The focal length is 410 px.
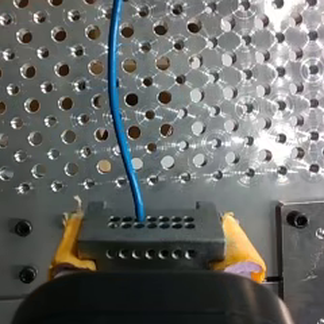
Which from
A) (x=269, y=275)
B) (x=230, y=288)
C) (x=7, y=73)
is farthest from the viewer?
(x=269, y=275)

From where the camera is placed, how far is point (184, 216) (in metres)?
0.121

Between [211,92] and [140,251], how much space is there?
15.9 centimetres

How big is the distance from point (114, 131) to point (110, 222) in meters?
0.135

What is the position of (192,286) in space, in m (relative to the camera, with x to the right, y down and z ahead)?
(0.006, 0.024, 0.078)

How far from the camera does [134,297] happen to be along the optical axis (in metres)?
0.075

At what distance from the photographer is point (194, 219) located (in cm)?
12.0

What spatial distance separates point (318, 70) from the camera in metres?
0.253

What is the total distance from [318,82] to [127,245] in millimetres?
192

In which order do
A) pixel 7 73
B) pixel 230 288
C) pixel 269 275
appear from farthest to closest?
1. pixel 269 275
2. pixel 7 73
3. pixel 230 288

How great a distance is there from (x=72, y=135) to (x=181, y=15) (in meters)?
0.097

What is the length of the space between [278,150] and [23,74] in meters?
0.162

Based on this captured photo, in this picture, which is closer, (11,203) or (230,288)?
(230,288)

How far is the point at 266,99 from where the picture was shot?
25.3cm

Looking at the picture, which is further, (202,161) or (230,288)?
(202,161)

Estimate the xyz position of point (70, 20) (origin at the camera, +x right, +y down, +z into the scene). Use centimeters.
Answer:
(-5.4, -8.3, 24.0)

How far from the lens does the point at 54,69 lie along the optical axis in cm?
24.2

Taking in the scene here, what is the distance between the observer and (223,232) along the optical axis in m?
0.113

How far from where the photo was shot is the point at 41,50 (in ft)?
0.794

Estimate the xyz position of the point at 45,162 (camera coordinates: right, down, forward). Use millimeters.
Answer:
(-72, 0, 247)

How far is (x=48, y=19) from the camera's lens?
0.239 m

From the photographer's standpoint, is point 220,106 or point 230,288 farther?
point 220,106

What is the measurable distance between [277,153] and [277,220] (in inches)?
1.68
